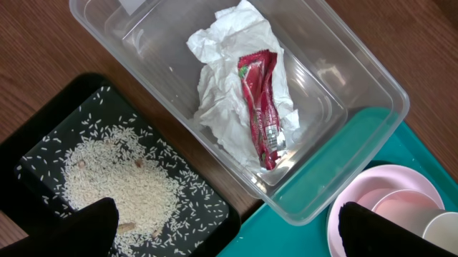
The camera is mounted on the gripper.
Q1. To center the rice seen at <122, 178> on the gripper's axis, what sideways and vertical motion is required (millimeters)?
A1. Left 142 mm / down 121 mm

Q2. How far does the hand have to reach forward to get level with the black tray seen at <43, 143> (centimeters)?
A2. 18.7 cm

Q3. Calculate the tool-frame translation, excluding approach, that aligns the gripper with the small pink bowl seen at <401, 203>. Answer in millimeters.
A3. Right 226 mm / down 150 mm

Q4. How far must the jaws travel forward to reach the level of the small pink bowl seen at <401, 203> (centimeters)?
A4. 15.9 cm

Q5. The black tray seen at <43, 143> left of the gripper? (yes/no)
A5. Yes

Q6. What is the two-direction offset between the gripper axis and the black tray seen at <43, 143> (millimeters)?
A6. Left 241 mm / down 74 mm

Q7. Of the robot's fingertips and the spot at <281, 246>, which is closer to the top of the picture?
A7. The robot's fingertips

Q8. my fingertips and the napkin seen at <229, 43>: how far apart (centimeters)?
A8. 24.0 cm

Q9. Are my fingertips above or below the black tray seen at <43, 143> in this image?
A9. Below

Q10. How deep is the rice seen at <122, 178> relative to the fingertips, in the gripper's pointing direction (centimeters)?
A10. 17.6 cm

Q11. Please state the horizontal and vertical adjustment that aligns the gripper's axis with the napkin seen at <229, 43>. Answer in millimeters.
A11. Left 1 mm / up 42 mm

